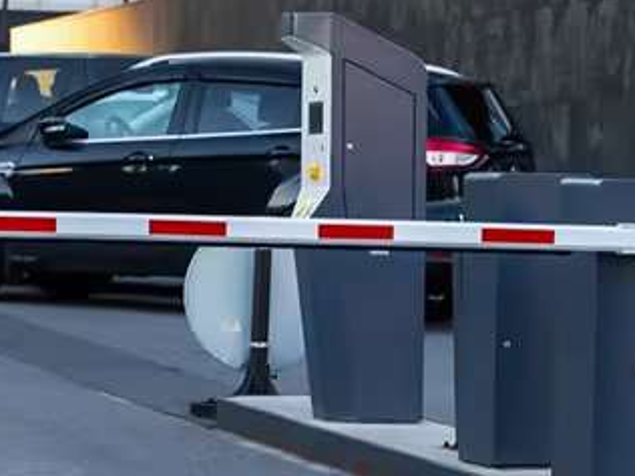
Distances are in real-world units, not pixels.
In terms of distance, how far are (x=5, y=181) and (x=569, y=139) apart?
486 inches

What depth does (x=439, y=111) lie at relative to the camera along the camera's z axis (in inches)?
676

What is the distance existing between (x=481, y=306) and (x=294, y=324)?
2.69 metres

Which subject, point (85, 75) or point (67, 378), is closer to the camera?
point (67, 378)

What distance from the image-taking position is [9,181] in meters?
18.5

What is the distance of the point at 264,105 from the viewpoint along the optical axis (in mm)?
18240

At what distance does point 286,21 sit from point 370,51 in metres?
0.38

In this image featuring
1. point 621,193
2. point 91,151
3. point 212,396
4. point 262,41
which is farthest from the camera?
point 262,41

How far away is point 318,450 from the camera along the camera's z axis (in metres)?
10.9

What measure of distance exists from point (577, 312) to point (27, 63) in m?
13.4

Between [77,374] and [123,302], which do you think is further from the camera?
[123,302]

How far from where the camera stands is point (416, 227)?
9.55 meters

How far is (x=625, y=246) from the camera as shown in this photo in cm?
879

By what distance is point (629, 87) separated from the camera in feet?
93.7

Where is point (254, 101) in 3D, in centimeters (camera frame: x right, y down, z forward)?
(-42, -91, 1827)

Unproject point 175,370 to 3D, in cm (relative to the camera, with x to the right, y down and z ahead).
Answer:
(-75, 70, 1458)

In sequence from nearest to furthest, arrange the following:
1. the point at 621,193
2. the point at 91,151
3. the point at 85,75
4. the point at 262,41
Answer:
the point at 621,193, the point at 91,151, the point at 85,75, the point at 262,41

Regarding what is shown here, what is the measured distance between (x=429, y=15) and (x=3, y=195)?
1549 centimetres

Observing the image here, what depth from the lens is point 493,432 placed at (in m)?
9.72

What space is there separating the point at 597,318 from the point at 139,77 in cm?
985

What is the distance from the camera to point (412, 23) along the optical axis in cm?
3387

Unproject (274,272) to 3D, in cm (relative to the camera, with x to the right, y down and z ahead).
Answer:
(-19, 15, 1233)

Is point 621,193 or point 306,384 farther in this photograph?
point 306,384
